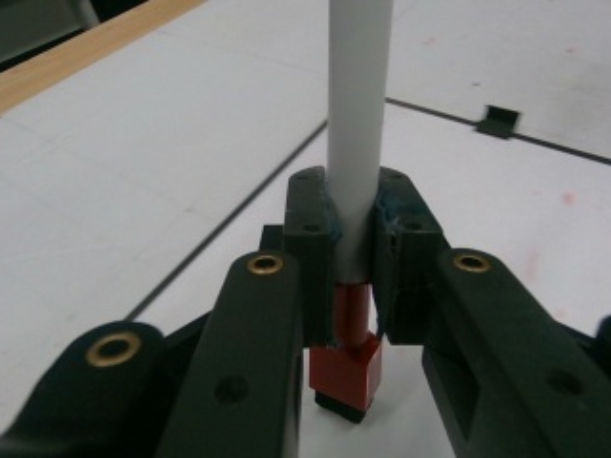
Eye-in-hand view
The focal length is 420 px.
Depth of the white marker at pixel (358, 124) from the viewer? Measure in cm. 8.5 centimetres.
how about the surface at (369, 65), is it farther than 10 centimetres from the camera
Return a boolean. False
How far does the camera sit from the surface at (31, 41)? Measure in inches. 53.9 inches.
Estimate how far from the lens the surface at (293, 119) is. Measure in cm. 21.6 centimetres.
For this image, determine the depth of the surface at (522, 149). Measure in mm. 178 millimetres.
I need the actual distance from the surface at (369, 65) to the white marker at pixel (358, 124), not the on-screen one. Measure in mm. 12 millimetres.
